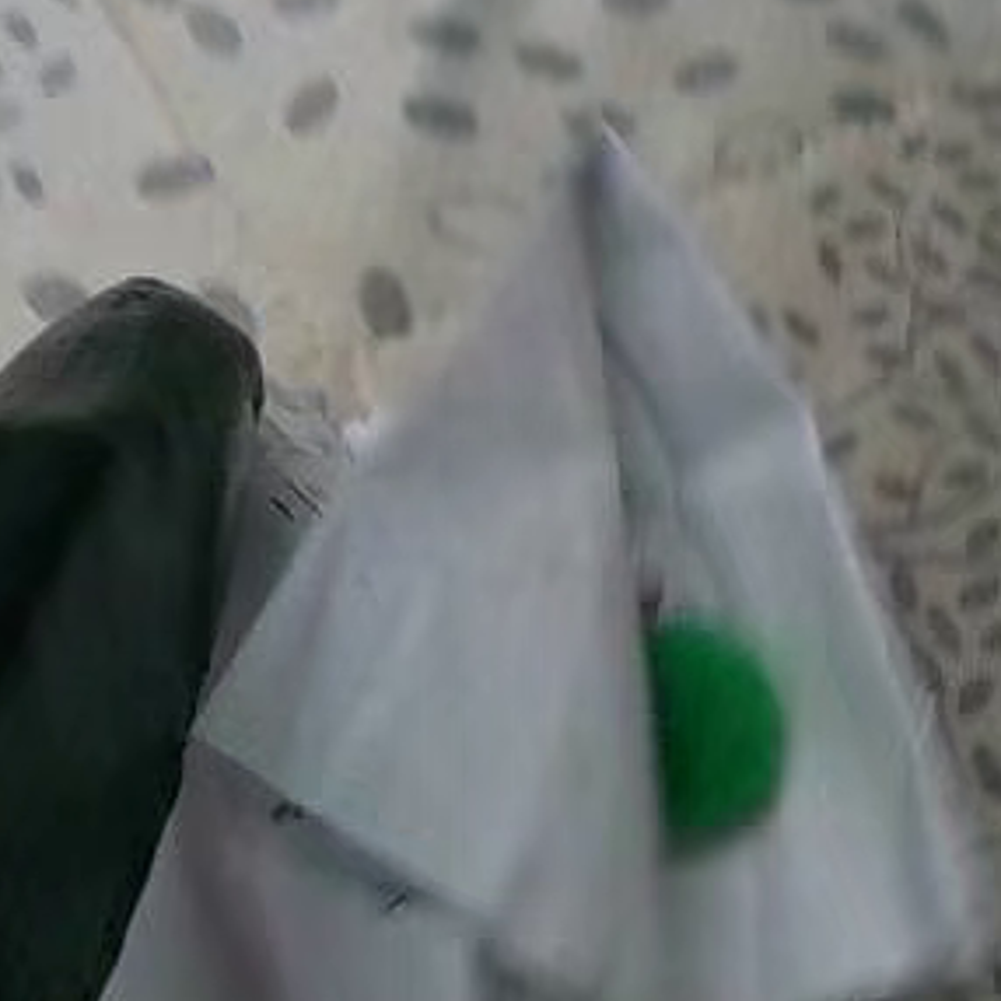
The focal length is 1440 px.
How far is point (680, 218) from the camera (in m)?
0.164
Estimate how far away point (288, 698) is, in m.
0.117
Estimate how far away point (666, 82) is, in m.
0.174
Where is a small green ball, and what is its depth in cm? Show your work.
Position in the image: (715, 705)
Edge pixels: (708, 624), (731, 833)
Apparent size = sqrt((731 - 708)^2 + (833 - 624)^2) = 210 px
Actual size ≈ 1.9 cm
Depth = focal length * actual size / apparent size = 1440 * 1.9 / 210 = 13.0 cm
